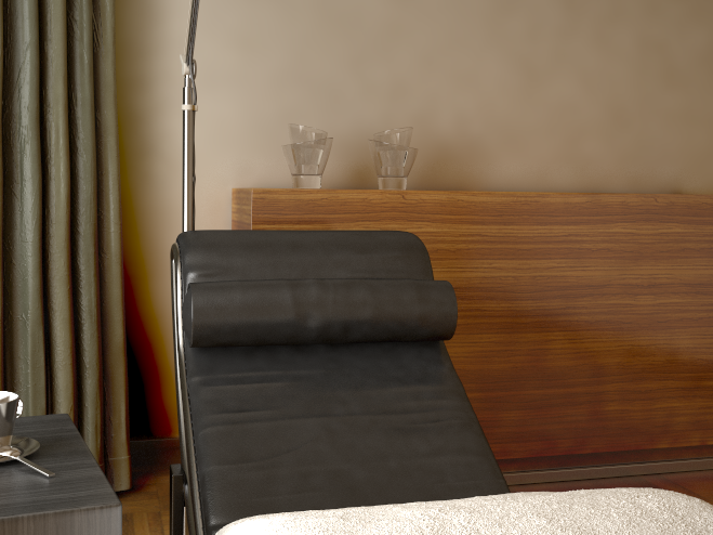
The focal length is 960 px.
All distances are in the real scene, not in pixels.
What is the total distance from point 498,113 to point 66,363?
1.65 meters

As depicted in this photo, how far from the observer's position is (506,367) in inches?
114

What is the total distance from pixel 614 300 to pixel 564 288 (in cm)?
18

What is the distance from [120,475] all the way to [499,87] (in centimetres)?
177

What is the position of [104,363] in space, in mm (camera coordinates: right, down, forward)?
(-721, 273, 2765)

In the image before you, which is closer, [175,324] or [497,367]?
[175,324]

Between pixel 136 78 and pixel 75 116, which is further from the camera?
pixel 136 78

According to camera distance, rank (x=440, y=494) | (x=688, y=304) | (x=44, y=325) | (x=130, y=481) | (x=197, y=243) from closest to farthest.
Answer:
(x=440, y=494), (x=197, y=243), (x=44, y=325), (x=130, y=481), (x=688, y=304)

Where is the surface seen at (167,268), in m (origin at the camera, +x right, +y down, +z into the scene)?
(-0.60, 0.00, 3.05)

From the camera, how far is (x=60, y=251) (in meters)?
2.59

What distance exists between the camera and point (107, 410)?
2.77 metres

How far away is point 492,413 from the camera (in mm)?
2893

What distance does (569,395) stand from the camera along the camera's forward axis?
2.96 m

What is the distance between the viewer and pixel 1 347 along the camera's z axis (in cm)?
247

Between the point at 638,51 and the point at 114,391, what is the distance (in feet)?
7.08

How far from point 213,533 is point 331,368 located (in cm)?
48

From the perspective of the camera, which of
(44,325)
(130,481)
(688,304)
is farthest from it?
(688,304)

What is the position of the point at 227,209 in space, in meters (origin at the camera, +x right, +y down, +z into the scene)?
(-0.41, -0.19, 3.08)

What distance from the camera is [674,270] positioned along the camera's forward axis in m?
3.02

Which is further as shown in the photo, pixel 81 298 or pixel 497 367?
pixel 497 367

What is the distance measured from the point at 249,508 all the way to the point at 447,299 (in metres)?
0.63

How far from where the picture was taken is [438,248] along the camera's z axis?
281 centimetres

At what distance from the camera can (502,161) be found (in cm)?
331
